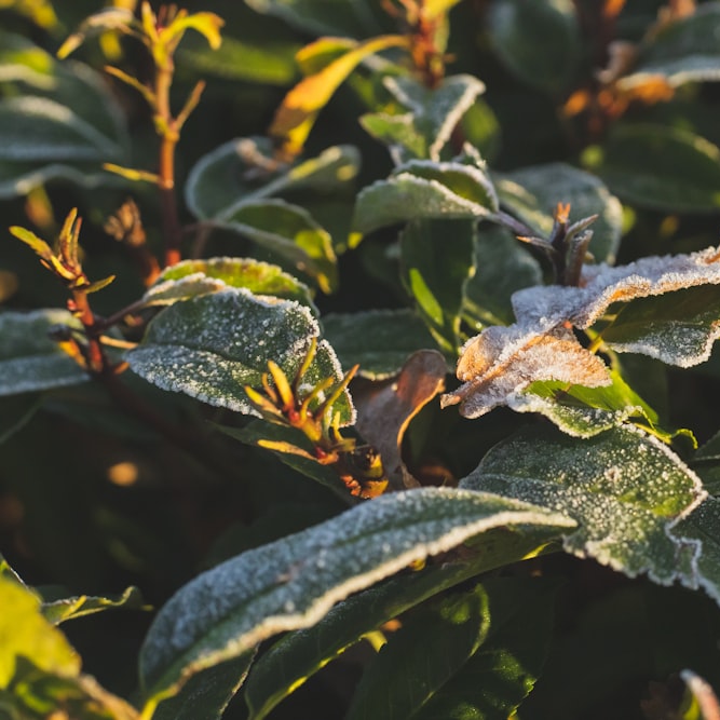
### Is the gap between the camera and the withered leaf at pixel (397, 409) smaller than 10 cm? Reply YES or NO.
NO

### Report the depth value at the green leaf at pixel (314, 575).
21.8 cm

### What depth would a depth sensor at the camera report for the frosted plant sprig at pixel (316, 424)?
24.0 cm

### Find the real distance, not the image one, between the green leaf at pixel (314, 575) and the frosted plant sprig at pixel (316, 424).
3.0 cm

